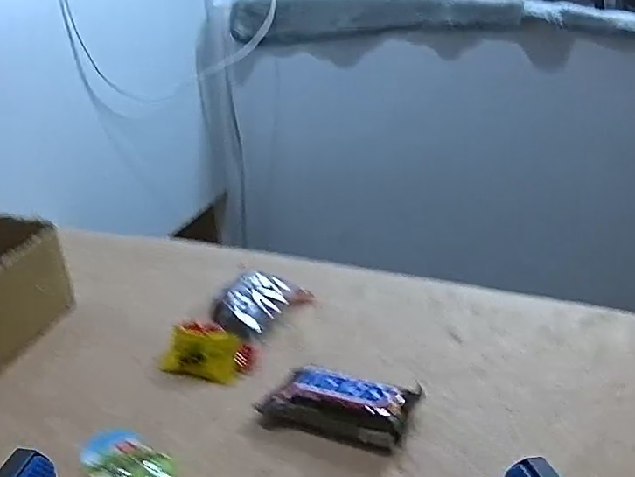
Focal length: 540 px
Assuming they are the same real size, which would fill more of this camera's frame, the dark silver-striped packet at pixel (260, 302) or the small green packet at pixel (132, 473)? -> The small green packet
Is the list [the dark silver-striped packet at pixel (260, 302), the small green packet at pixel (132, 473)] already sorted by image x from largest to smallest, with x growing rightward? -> Yes
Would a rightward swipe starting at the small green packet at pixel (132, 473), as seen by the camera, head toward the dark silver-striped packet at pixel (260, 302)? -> Yes
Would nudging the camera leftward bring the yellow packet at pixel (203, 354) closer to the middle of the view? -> Yes
